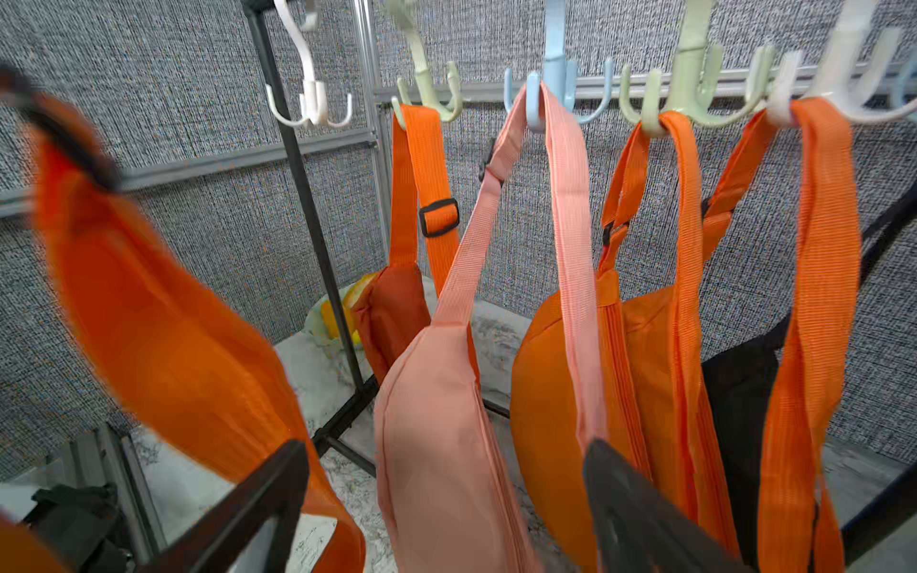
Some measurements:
In this image, the pink strap seen at x=565, y=144 sits on the gripper's right.
Compared with the jaws, the orange bag seen at x=389, y=309 is off to the left.
The TCP must translate sideways to align with the orange strap seen at x=686, y=325, by 14.4 centimetres right.
The orange strap seen at x=686, y=325 has a depth from the camera of 19.5 centimetres.
In the wrist camera image, the vertical offset of the pink strap seen at x=565, y=144 from the gripper's pointing line is 7.0 centimetres up.
